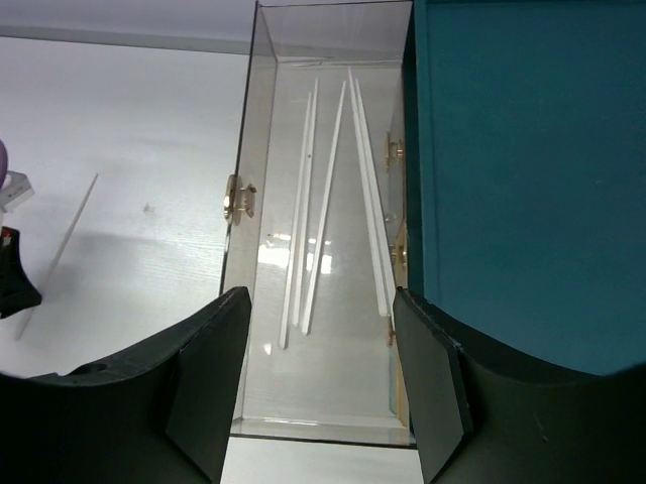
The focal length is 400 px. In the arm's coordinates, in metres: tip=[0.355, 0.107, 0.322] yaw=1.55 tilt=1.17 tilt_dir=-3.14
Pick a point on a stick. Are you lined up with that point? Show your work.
Stick: pixel (306, 328)
Spot straight below the gripper: (338, 345)
Offset right in the picture ≈ -0.037 m
Offset up in the picture ≈ 0.020 m
Picture right, in the arm's axes = (cos(yaw), sin(yaw)) = (cos(1.55), sin(1.55)) = (0.021, 1.000)
Picture up, in the arm's axes = (-sin(yaw), cos(yaw)) = (-1.000, 0.021)
Move = offset right · picture right + offset up · picture up = -0.037 · (0.021, 1.000) + 0.020 · (-1.000, 0.021) = (-0.021, -0.037) m
Target = tip + move = (0.355, 0.107) + (-0.021, -0.037) = (0.334, 0.070) m
Length of the move = √((-0.021)² + (-0.037)²) = 0.043 m
Lined up (within 0.02 m)? 0.043 ≥ 0.02, so no
